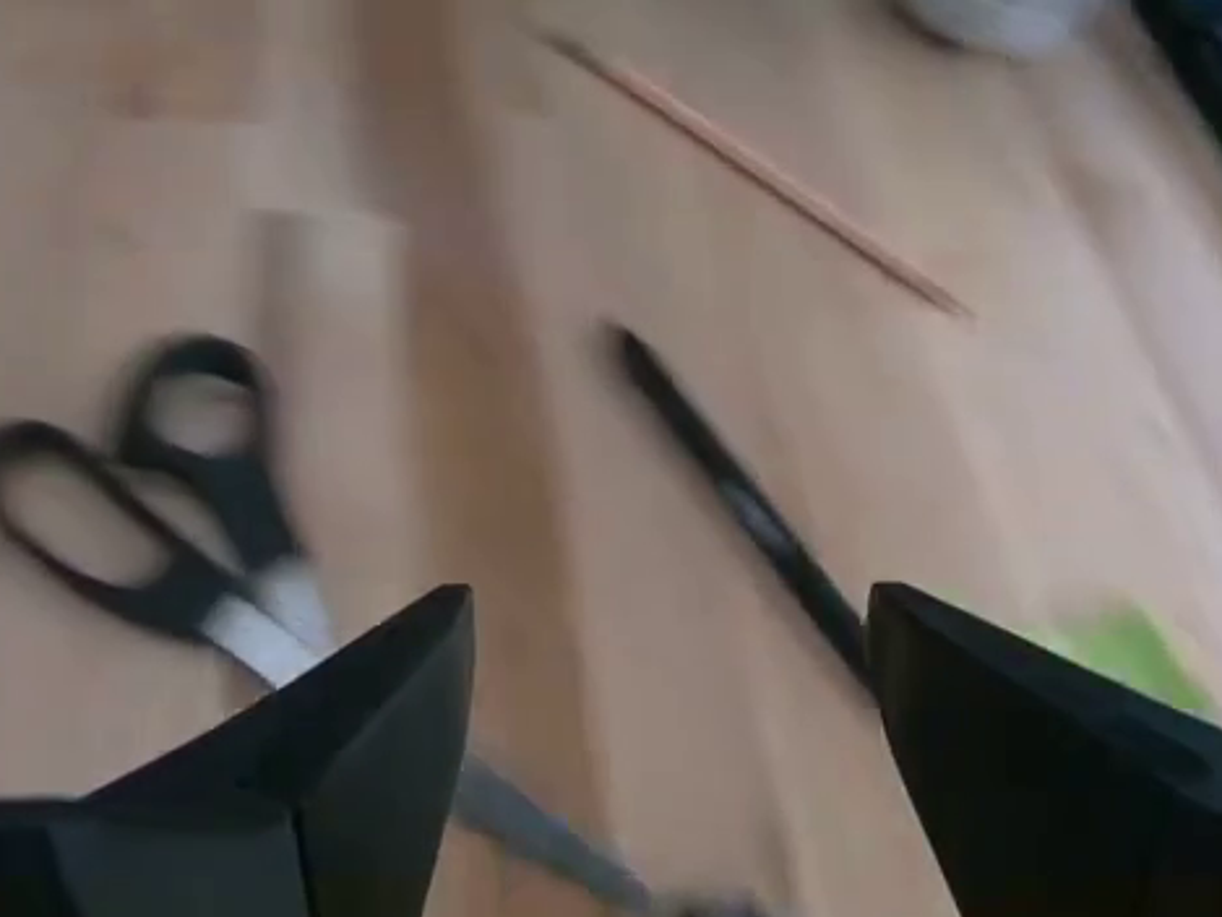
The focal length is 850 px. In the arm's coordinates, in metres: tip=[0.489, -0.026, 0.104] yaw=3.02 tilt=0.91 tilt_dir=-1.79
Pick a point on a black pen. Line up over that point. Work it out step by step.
Black pen: pixel (746, 509)
Where the gripper would land: (591, 780)
Error right in the image ≈ 0.042 m
Error up in the image ≈ 0.075 m
Image right, in the arm's axes = (cos(yaw), sin(yaw)) = (cos(3.02), sin(3.02)) = (-0.993, 0.121)
Image up, in the arm's axes = (-sin(yaw), cos(yaw)) = (-0.121, -0.993)
Move = error right × image right + error up × image up = 0.042 × (-0.993, 0.121) + 0.075 × (-0.121, -0.993) = (-0.051, -0.069) m
New position = tip + move = (0.489, -0.026) + (-0.051, -0.069) = (0.438, -0.095) m
Length of the move = √((-0.051)² + (-0.069)²) = 0.086 m
Already lined up (within 0.02 m)? 0.086 ≥ 0.02, so no
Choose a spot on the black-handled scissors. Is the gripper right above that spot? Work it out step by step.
Black-handled scissors: pixel (147, 509)
Where the gripper would land: (591, 780)
Error right in the image ≈ -0.114 m
Error up in the image ≈ 0.058 m
Image right, in the arm's axes = (cos(yaw), sin(yaw)) = (cos(3.02), sin(3.02)) = (-0.993, 0.121)
Image up, in the arm's axes = (-sin(yaw), cos(yaw)) = (-0.121, -0.993)
Move = error right × image right + error up × image up = -0.114 × (-0.993, 0.121) + 0.058 × (-0.121, -0.993) = (0.106, -0.071) m
New position = tip + move = (0.489, -0.026) + (0.106, -0.071) = (0.595, -0.097) m
Length of the move = √(0.106² + (-0.071)²) = 0.128 m
Lined up (within 0.02 m)? 0.128 ≥ 0.02, so no
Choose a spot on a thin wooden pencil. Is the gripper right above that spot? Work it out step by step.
Thin wooden pencil: pixel (759, 160)
Where the gripper would land: (591, 780)
Error right in the image ≈ 0.057 m
Error up in the image ≈ 0.217 m
Image right, in the arm's axes = (cos(yaw), sin(yaw)) = (cos(3.02), sin(3.02)) = (-0.993, 0.121)
Image up, in the arm's axes = (-sin(yaw), cos(yaw)) = (-0.121, -0.993)
Move = error right × image right + error up × image up = 0.057 × (-0.993, 0.121) + 0.217 × (-0.121, -0.993) = (-0.083, -0.209) m
New position = tip + move = (0.489, -0.026) + (-0.083, -0.209) = (0.406, -0.235) m
Length of the move = √((-0.083)² + (-0.209)²) = 0.225 m
Lined up (within 0.02 m)? 0.225 ≥ 0.02, so no
